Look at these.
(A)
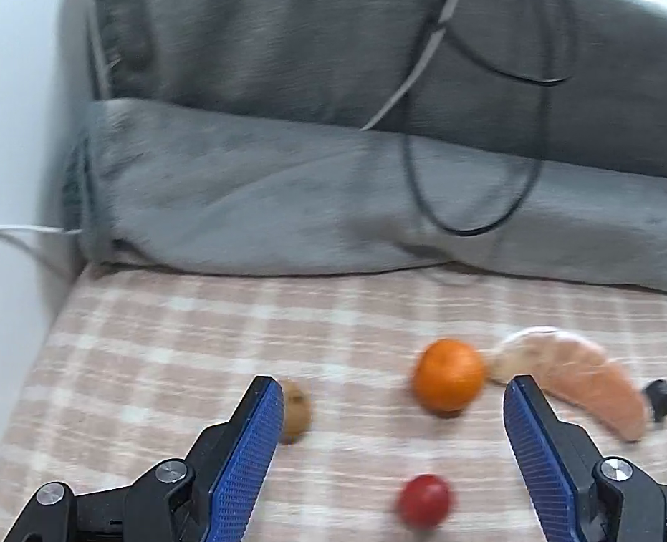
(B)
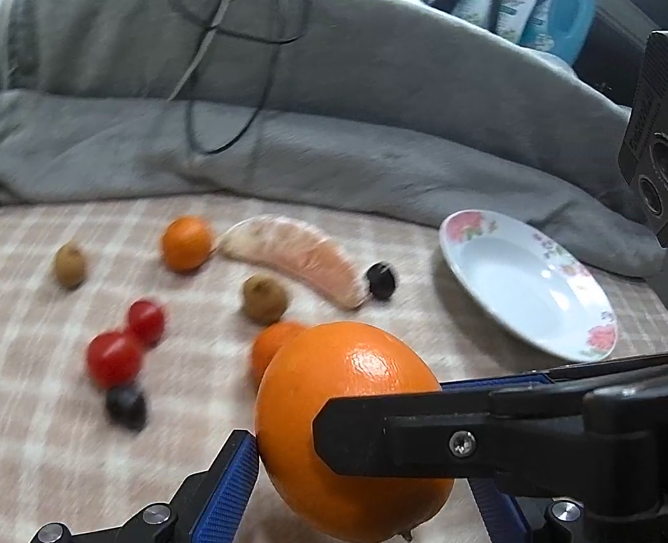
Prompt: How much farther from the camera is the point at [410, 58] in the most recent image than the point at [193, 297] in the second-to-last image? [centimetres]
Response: 5.6 cm

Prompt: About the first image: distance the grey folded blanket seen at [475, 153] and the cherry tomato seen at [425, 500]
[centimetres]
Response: 20.6 cm

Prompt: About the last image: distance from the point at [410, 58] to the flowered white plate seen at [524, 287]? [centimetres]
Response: 23.6 cm

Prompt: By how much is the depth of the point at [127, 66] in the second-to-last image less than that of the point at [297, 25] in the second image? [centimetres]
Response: 4.0 cm

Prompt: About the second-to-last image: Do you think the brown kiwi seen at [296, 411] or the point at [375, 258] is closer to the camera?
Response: the brown kiwi seen at [296, 411]

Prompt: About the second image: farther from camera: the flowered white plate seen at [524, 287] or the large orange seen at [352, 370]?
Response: the flowered white plate

